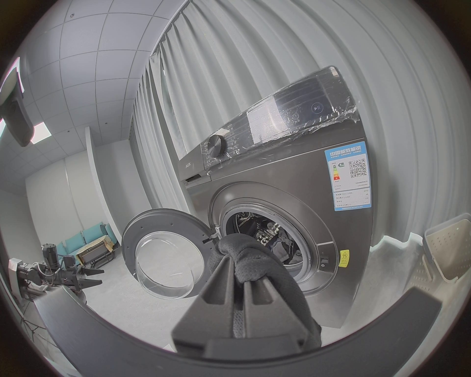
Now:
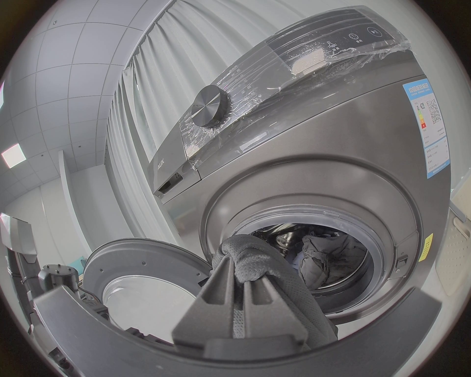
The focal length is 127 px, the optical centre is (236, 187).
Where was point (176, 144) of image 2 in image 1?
[198, 156]
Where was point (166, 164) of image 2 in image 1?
[191, 166]
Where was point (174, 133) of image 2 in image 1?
[197, 149]
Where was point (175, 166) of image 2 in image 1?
[197, 170]
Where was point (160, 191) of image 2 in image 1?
[186, 180]
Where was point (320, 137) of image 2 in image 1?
[264, 176]
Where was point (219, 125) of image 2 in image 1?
[221, 157]
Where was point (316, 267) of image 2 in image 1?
[282, 249]
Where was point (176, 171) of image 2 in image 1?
[198, 173]
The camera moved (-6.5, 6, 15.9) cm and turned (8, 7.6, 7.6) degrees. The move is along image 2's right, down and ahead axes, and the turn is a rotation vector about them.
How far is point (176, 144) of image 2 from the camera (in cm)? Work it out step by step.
Same point in image 1: (198, 156)
Lens distortion: too large to triangulate
Estimated depth ≈ 22.2 cm
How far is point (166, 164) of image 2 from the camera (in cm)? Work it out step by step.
Same point in image 1: (191, 166)
Lens distortion: too large to triangulate
Estimated depth ≈ 25.3 cm
